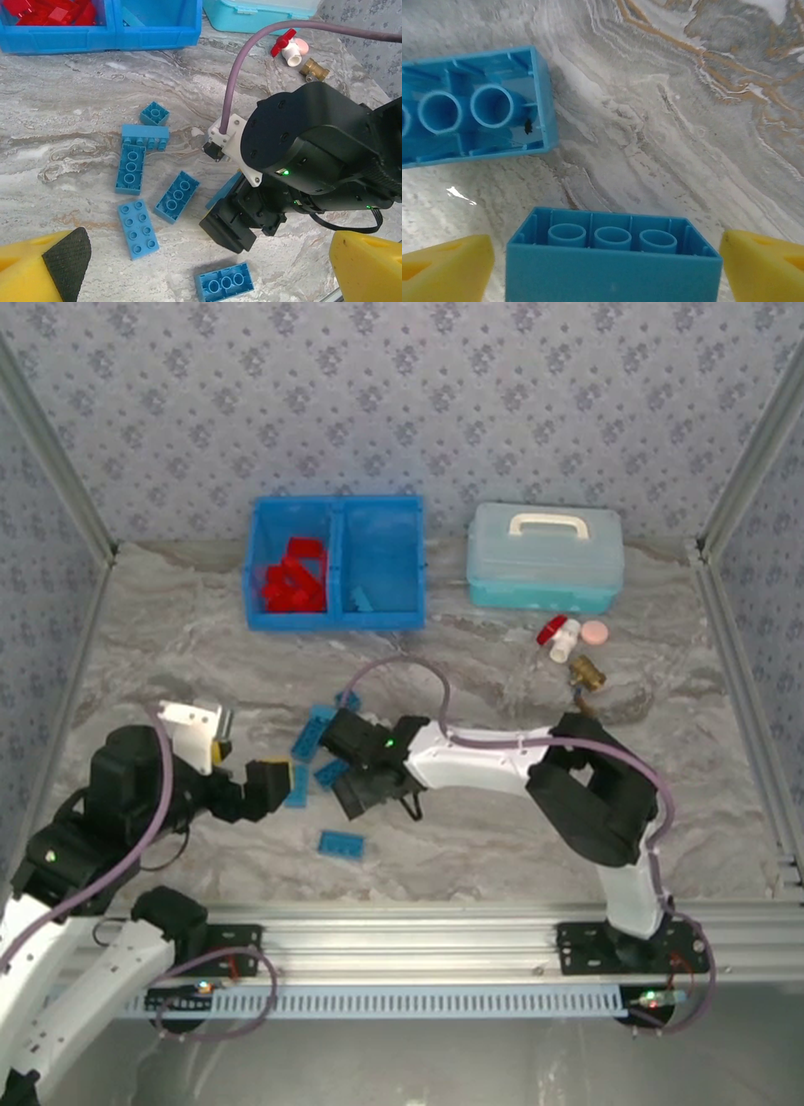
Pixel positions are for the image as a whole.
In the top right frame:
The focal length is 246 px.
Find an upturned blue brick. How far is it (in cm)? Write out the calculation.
Pixel: (613, 277)
Endpoints: (506, 254), (718, 254)
Span in the image = 718 - 506 = 212 px
Physical span ~ 6.3 cm
Distance = focal length * physical span / span in the image = 246 * 6.3 / 212 = 7.3 cm
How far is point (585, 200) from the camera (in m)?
0.10
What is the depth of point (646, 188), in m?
0.10
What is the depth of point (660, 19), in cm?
9.4
